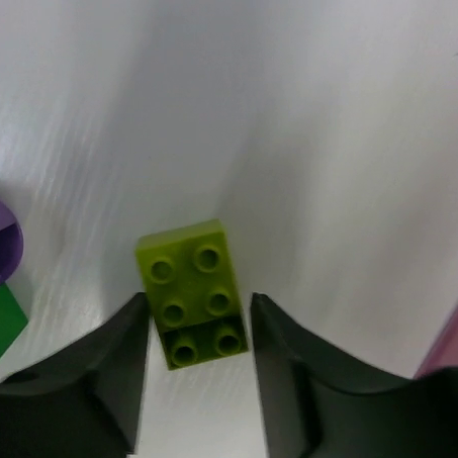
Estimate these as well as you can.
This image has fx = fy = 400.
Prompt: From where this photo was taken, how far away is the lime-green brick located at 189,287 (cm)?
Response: 13.2cm

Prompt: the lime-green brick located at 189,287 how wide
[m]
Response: 0.030m

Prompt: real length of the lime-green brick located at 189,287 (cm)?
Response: 4.7cm

